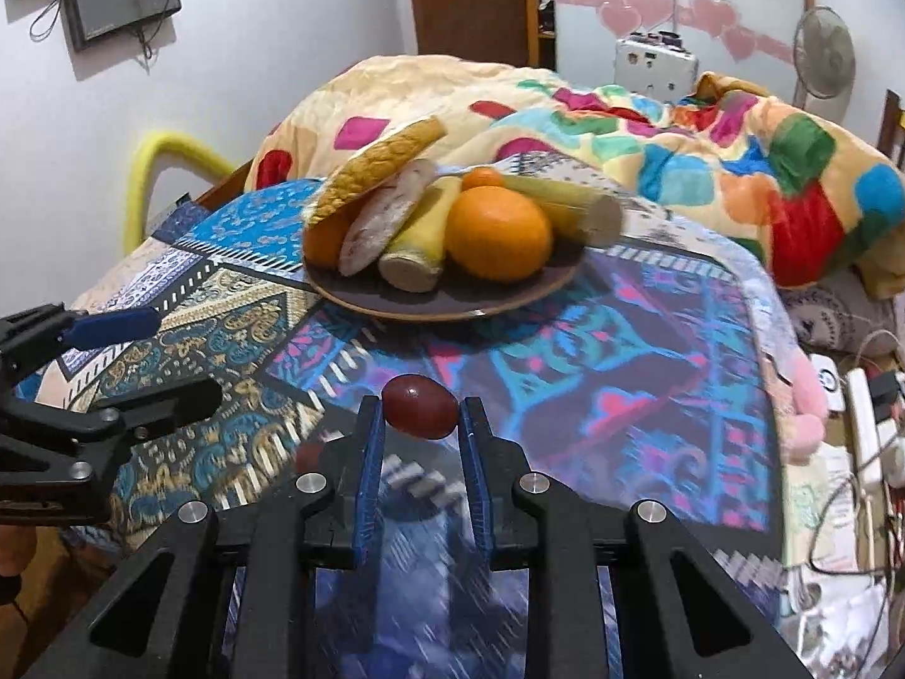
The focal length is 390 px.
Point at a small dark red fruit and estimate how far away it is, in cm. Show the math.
Position in the image: (419, 407)
Endpoints: (410, 435), (429, 377)
Span in pixels = sqrt((429 - 410)**2 + (435 - 377)**2) = 61 px
True span ~ 1.9 cm
Depth = focal length * true span / span in pixels = 390 * 1.9 / 61 = 12.1 cm
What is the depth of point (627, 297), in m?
0.22
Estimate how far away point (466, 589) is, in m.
0.11
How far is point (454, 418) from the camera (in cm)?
11.8
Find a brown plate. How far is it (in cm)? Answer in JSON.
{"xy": [492, 302], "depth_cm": 20.8}
